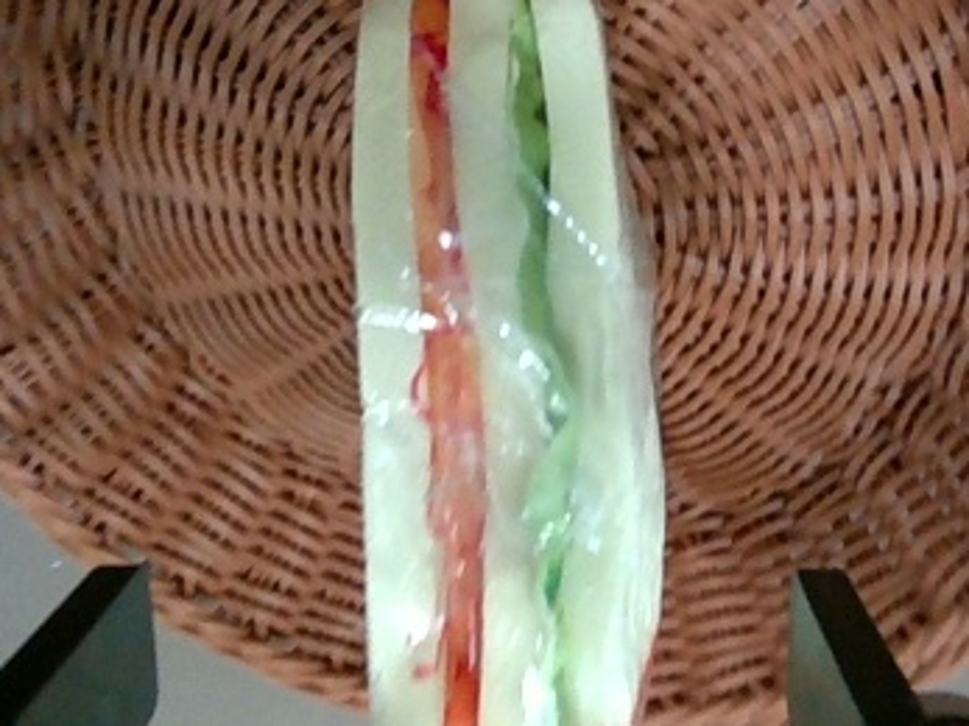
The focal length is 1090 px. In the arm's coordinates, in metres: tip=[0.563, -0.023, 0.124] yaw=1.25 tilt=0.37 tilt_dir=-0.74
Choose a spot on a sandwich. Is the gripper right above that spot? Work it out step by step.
Sandwich: pixel (498, 476)
Spot straight below the gripper: (514, 459)
Error right in the image ≈ -0.003 m
Error up in the image ≈ -0.003 m
Image right, in the arm's axes = (cos(yaw), sin(yaw)) = (cos(1.25), sin(1.25)) = (0.315, 0.949)
Image up, in the arm's axes = (-sin(yaw), cos(yaw)) = (-0.949, 0.315)
Move = error right · image right + error up · image up = -0.003 · (0.315, 0.949) + (-0.003) · (-0.949, 0.315) = (0.002, -0.004) m
Goal = tip + move = (0.563, -0.023) + (0.002, -0.004) = (0.565, -0.027) m
Distance to move = √(0.002² + (-0.004)²) = 0.004 m
Lined up (within 0.02 m)? 0.004 < 0.02, so yes
